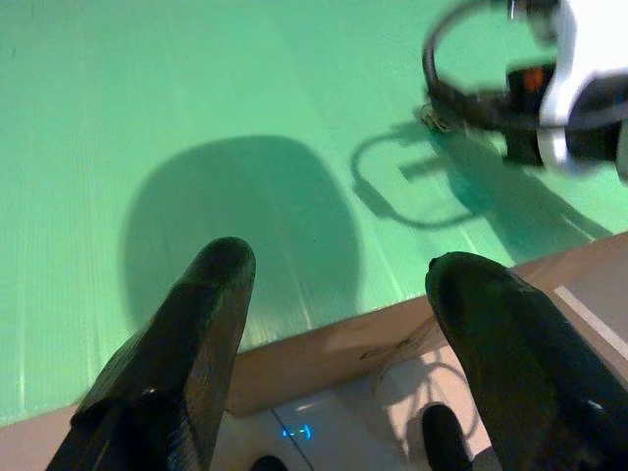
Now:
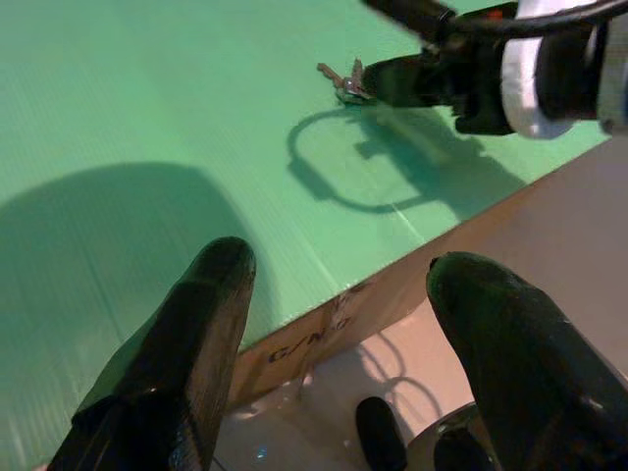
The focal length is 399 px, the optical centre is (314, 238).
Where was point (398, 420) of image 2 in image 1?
[464, 432]
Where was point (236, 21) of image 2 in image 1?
[381, 63]
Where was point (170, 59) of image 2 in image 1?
[327, 96]
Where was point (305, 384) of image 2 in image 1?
[380, 381]
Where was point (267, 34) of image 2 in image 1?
[406, 77]
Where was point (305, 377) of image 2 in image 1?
[379, 375]
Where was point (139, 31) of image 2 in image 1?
[303, 71]
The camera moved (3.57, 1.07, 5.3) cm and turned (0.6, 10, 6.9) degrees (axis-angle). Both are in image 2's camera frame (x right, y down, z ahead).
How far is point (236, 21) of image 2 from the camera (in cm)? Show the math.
Same point in image 1: (381, 63)
Lens distortion: small
With the camera's turn undone = (381, 63) rotated by (-0.6, -10, -6.9) degrees = (290, 67)
Shift in x = 290 - 236 = 54 px
Pixels from centre = 290 - 314 = -24 px
Depth = (focal length * move right - pixels from centre * move ahead) / shift = (399 * 3.57 - (-24) * 5.3) / 54 = (1424.43 - (-127.2)) / 54 = 1551.63 / 54 = 28.7 cm
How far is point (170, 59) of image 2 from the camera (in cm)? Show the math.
Same point in image 1: (327, 96)
Lens distortion: small
With the camera's turn undone = (327, 96) rotated by (-0.6, -10, -6.9) degrees = (240, 103)
Shift in x = 240 - 170 = 70 px
Pixels from centre = 240 - 314 = -74 px
Depth = (focal length * move right - pixels from centre * move ahead) / shift = (399 * 3.57 - (-74) * 5.3) / 70 = (1424.43 - (-392.2)) / 70 = 1816.63 / 70 = 26.0 cm
